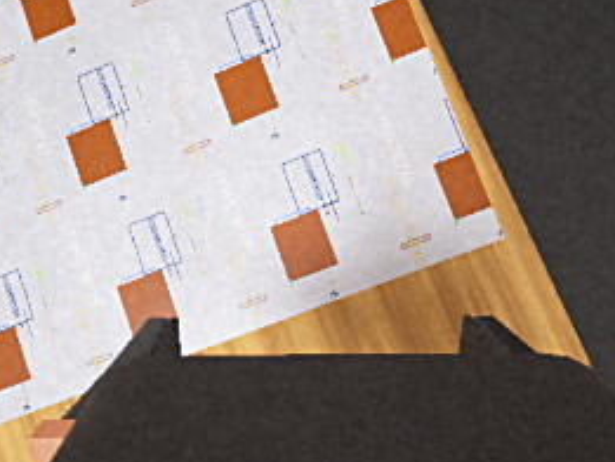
For pixel [154, 255] versus pixel [524, 192], the deeper object is pixel [524, 192].
Pixel [566, 239] is at a depth of 88.7 cm.
Looking through the camera, pixel [27, 260] is about 24.8 cm away.
